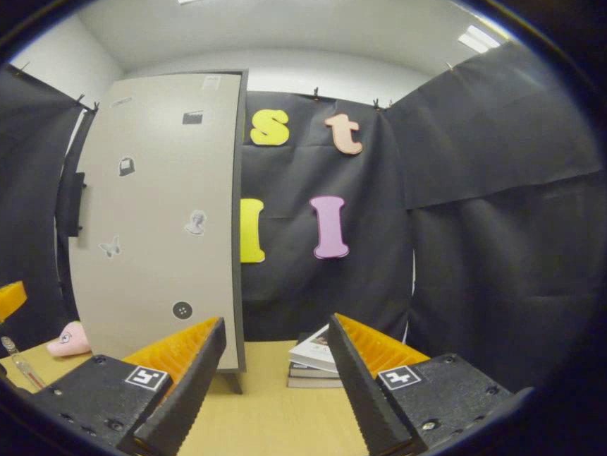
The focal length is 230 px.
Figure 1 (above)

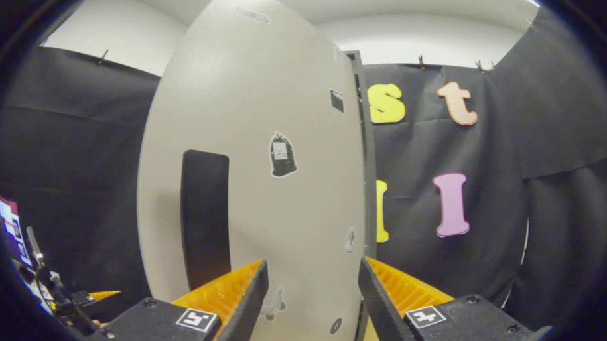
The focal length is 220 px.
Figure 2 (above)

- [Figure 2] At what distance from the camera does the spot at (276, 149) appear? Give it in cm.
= 23.0
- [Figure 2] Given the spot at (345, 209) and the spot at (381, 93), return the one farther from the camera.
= spot at (381, 93)
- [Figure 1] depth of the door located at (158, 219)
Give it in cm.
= 35.7
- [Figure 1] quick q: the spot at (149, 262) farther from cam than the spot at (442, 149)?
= No.
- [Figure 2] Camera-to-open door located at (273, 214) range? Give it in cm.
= 21.6
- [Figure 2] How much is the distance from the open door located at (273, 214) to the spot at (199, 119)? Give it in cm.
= 13.0
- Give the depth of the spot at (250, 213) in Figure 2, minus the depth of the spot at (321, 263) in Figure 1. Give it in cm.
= -71.3
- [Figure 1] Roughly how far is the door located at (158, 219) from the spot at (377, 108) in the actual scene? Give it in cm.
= 124.6
